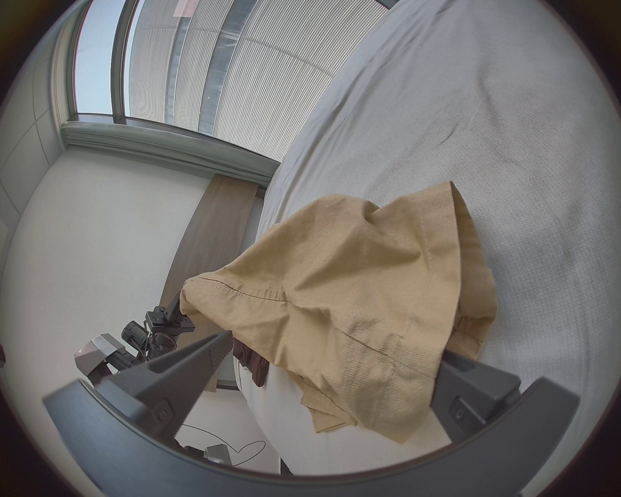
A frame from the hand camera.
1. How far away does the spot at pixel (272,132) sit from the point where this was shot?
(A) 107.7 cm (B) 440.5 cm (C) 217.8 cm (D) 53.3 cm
A
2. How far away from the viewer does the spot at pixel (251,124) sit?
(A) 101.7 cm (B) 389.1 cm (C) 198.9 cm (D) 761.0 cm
A
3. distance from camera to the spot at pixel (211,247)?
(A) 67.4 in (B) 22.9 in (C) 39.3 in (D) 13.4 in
C
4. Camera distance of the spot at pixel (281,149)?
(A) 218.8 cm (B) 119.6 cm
B
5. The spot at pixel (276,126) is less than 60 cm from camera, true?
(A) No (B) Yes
A
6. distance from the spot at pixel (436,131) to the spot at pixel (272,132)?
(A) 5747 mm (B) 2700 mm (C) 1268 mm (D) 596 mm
C
